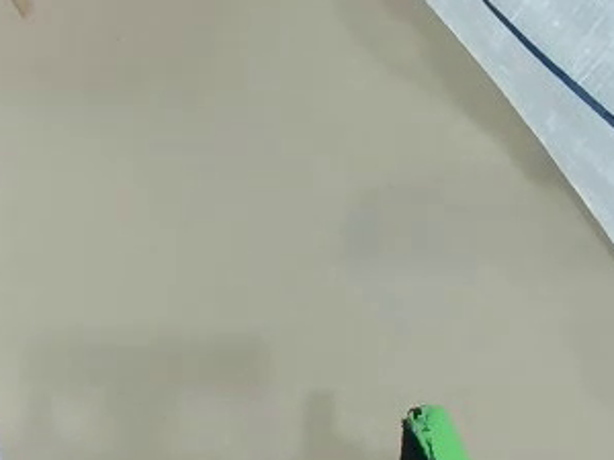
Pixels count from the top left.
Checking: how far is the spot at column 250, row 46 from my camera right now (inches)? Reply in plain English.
Relative to the camera, the spot at column 250, row 46 sits at a depth of 10.5 in.
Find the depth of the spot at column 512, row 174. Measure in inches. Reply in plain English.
From the viewpoint of this photo, the spot at column 512, row 174 is 10.4 in away.
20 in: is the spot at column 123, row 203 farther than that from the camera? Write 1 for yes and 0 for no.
0
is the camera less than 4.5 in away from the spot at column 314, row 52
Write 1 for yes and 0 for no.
0
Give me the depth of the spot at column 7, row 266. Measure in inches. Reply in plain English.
Along the camera's viewing axis, the spot at column 7, row 266 is 10.1 in out.
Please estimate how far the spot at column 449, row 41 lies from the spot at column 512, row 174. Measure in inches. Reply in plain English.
Straight-line distance, the spot at column 449, row 41 to the spot at column 512, row 174: 2.2 in.
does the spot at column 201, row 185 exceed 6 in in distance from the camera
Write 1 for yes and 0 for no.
1
